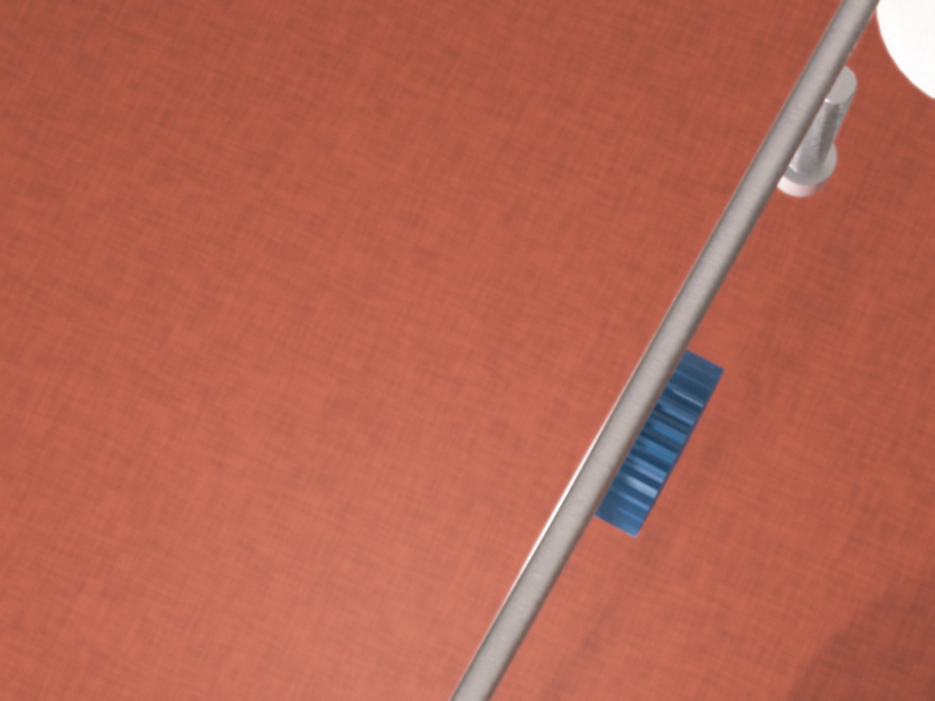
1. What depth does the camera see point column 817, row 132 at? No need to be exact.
approx. 72 cm
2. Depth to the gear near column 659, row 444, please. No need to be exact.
approx. 63 cm
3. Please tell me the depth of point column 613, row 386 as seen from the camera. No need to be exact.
approx. 106 cm
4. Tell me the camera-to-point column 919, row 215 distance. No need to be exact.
approx. 109 cm
